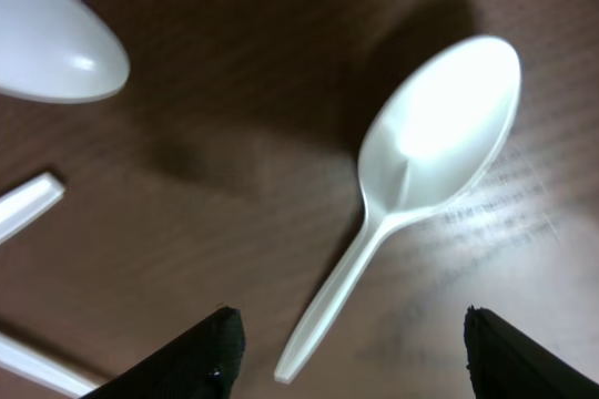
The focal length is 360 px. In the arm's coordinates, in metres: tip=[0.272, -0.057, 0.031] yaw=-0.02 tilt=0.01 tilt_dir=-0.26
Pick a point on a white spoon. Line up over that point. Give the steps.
White spoon: pixel (60, 59)
Going straight down, the gripper lands at: (346, 237)
Offset right in the picture ≈ -0.083 m
Offset up in the picture ≈ 0.062 m
Picture right, in the arm's axes = (cos(yaw), sin(yaw)) = (cos(-0.02), sin(-0.02)) = (1.000, -0.020)
Picture up, in the arm's axes = (-sin(yaw), cos(yaw)) = (0.020, 1.000)
Move = offset right × picture right + offset up × picture up = -0.083 × (1.000, -0.020) + 0.062 × (0.020, 1.000) = (-0.082, 0.064) m
Target = tip + move = (0.272, -0.057) + (-0.082, 0.064) = (0.190, 0.007) m
Distance to move = √((-0.082)² + 0.064²) = 0.104 m
Lined up to begin with (within 0.02 m)? 0.104 ≥ 0.02, so no
